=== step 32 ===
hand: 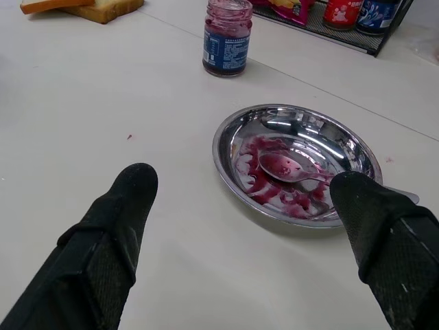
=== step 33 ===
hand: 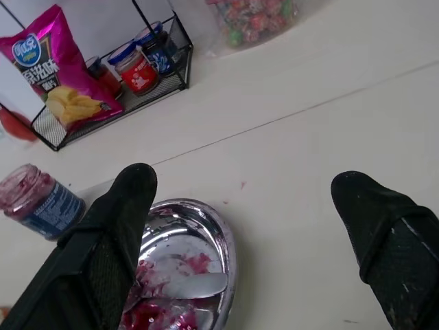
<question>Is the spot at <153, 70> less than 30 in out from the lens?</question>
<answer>Yep</answer>
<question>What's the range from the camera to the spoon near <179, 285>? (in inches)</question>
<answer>Around 7.5 in</answer>
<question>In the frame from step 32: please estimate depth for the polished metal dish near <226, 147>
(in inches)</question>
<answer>Around 9.7 in</answer>
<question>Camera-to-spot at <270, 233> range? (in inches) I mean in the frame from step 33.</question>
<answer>Around 7.8 in</answer>
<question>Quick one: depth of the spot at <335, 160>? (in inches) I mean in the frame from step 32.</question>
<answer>Around 9.7 in</answer>
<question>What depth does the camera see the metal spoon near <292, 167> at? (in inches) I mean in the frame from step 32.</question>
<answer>Around 9.5 in</answer>
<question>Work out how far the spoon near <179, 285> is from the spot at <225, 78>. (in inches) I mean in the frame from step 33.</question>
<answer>Around 12.2 in</answer>
